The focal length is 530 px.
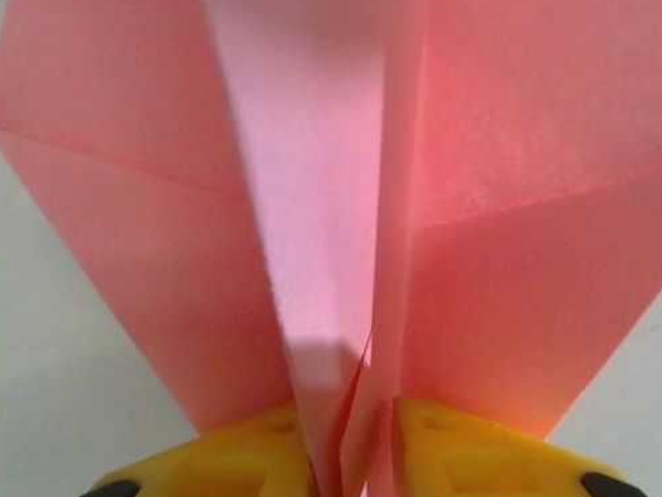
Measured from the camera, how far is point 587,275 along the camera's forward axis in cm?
9.7

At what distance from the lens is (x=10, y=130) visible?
0.085m

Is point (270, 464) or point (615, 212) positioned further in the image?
point (615, 212)

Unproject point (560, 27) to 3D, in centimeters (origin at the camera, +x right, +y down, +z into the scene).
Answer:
(3.8, -3.6, 8.3)

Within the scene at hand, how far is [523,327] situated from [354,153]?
4.7 centimetres

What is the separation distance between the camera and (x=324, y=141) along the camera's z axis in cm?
7.8

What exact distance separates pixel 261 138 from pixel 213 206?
0.020 meters

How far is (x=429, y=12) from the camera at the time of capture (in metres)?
0.081

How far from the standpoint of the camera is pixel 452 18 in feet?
0.266

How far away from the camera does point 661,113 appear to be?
0.088 metres

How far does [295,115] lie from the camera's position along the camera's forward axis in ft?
0.247

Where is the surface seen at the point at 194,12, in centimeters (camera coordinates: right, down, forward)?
(-2.1, -3.6, 8.0)

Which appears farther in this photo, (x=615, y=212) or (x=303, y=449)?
(x=615, y=212)

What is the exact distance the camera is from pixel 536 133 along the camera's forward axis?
8.8 cm

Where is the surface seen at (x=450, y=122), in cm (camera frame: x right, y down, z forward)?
(2.0, -2.1, 8.7)

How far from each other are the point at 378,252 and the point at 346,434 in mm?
29

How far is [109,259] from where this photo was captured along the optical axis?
9.1 cm

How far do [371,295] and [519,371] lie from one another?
0.036 m

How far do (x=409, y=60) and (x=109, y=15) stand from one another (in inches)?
1.85

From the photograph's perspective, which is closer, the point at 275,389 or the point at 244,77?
the point at 244,77

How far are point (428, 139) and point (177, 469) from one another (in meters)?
0.062
